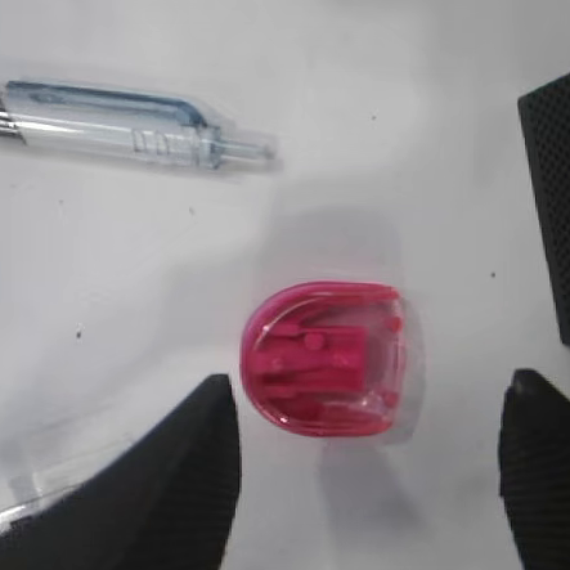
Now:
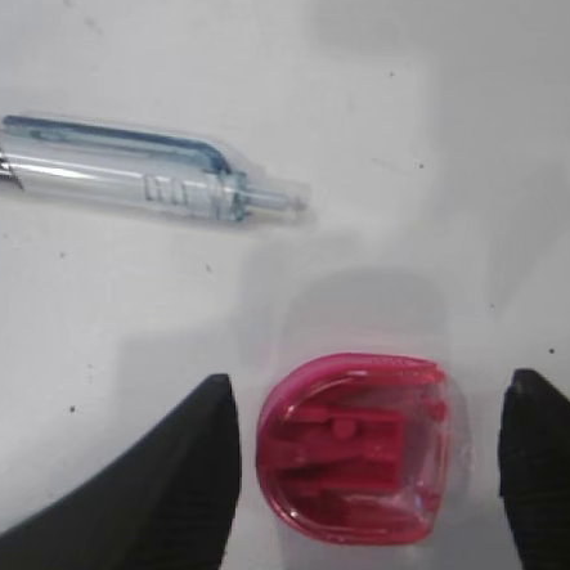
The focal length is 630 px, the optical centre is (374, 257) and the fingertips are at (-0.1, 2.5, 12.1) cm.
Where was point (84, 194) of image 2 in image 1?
[79, 148]
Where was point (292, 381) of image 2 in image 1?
[269, 304]
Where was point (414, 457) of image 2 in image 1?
[375, 364]
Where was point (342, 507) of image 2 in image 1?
[315, 406]
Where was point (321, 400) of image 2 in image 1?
[293, 318]
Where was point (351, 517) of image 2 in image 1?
[323, 414]
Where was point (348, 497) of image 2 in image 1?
[319, 398]
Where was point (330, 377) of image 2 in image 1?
[301, 298]
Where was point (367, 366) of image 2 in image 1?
[332, 289]
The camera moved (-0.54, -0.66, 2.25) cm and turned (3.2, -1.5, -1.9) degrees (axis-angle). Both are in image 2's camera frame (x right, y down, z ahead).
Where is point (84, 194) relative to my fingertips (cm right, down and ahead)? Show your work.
Same point in image 1: (79, 148)
Lens distortion: small
Without the rotation = (79, 148) rotated by (-3.2, 1.5, 1.9) degrees = (104, 176)
Parallax in x = 104 - 84 = 20 px
Pixels from centre = 104 - 374 = -270 px
Depth = (focal length * move right - pixels from centre * move ahead) / parallax = (630 * (-0.54) - (-270) * 2.25) / 20 = (-340.2 - (-607.5)) / 20 = 267.3 / 20 = 13.4 cm
Right of the camera = (x - centre x) * depth / focal length = (84 - 374) * 13.4 / 630 = -6.2 cm
Down from the camera = (y - centre y) * depth / focal length = (194 - 257) * 13.4 / 630 = -1.3 cm
From the fingertips = (right, down, depth) - fingertips = (-6.2, -1.3, 13.4) - (-0.1, 2.5, 12.1) = (-6.1, -3.8, 1.3) cm
Would closing now pinch that exact spot? no
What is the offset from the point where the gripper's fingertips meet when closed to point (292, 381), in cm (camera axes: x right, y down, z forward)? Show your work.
Same point in image 1: (269, 304)
Lens distortion: small
Without the rotation = (269, 304) rotated by (-3.2, 1.5, 1.9) degrees = (283, 336)
Parallax in y = 336 - 381 = -45 px
Pixels from centre = 336 - 257 = 79 px
Depth = (focal length * move down - pixels from centre * move ahead) / parallax = (630 * (-0.66) - 79 * 2.25) / (-45) = (-415.8 - 177.75) / (-45) = -593.55 / (-45) = 13.2 cm
Right of the camera = (x - centre x) * depth / focal length = (292 - 374) * 13.2 / 630 = -1.7 cm
Down from the camera = (y - centre y) * depth / focal length = (381 - 257) * 13.2 / 630 = 2.6 cm
From the fingertips = (right, down, depth) - fingertips = (-1.7, 2.6, 13.2) - (-0.1, 2.5, 12.1) = (-1.6, 0.1, 1.1) cm
Would closing now pinch that exact spot? maybe
